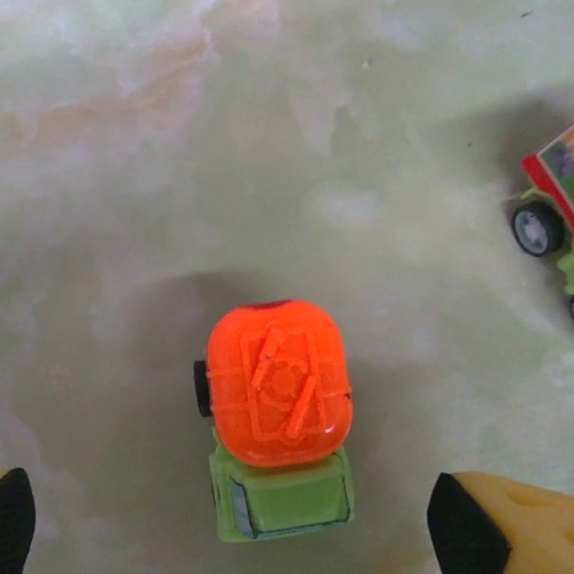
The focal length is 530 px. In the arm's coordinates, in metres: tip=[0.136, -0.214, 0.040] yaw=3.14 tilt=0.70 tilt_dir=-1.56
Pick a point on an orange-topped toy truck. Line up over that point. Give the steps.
Orange-topped toy truck: at (277, 429)
Spot straight below the gripper: (232, 465)
Error right in the picture ≈ 0.008 m
Error up in the picture ≈ 0.006 m
Picture right, in the arm's axes = (cos(yaw), sin(yaw)) = (cos(3.14), sin(3.14)) = (-1.000, 0.002)
Picture up, in the arm's axes = (-sin(yaw), cos(yaw)) = (-0.002, -1.000)
Move = error right × picture right + error up × picture up = 0.008 × (-1.000, 0.002) + 0.006 × (-0.002, -1.000) = (-0.008, -0.006) m
New position = tip + move = (0.136, -0.214) + (-0.008, -0.006) = (0.128, -0.220) m
Distance to move = √((-0.008)² + (-0.006)²) = 0.010 m
Lined up before the move (within 0.02 m)? 0.010 < 0.02, so yes
